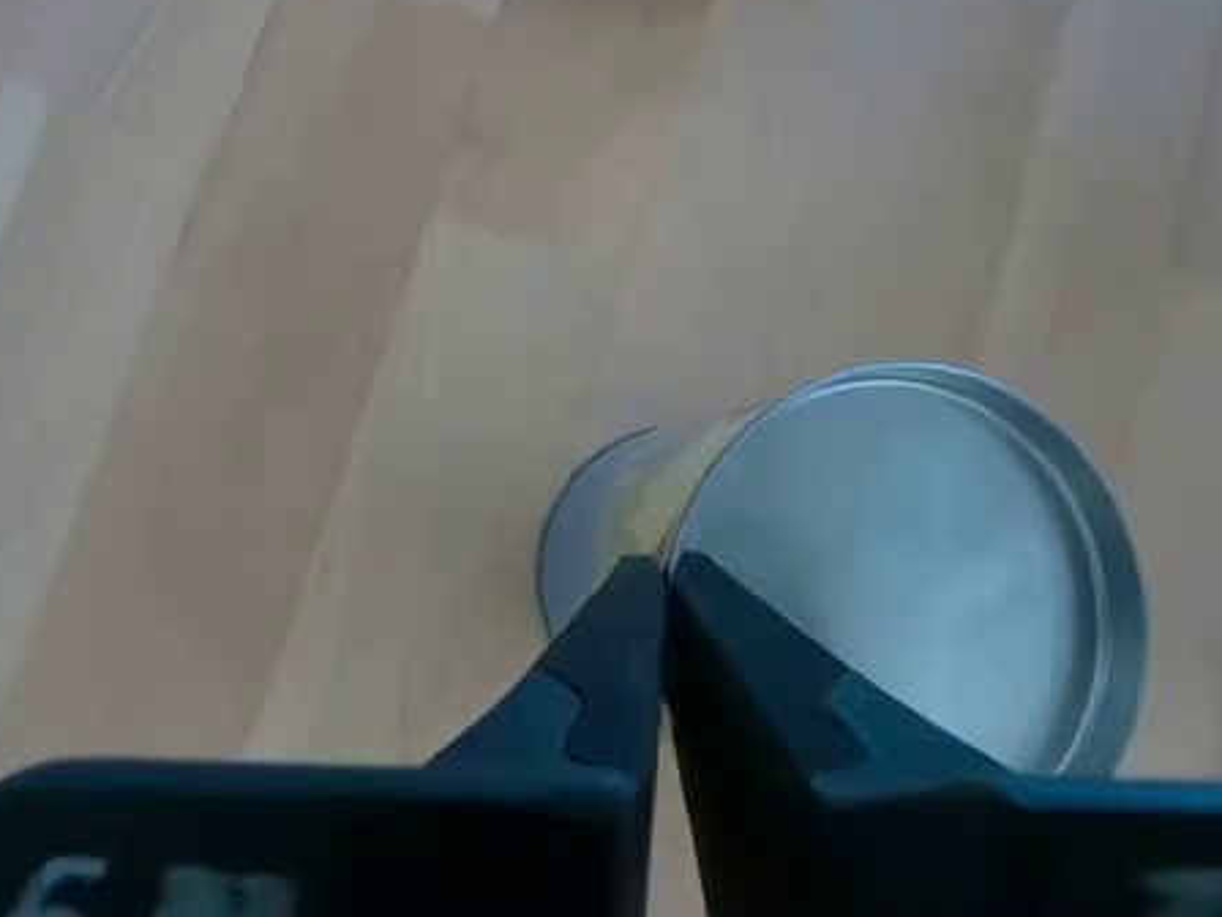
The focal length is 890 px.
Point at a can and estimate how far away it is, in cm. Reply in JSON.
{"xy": [893, 500], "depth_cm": 12.2}
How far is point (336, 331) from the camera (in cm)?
19.3
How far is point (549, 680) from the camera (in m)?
0.071
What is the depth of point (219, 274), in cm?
18.9
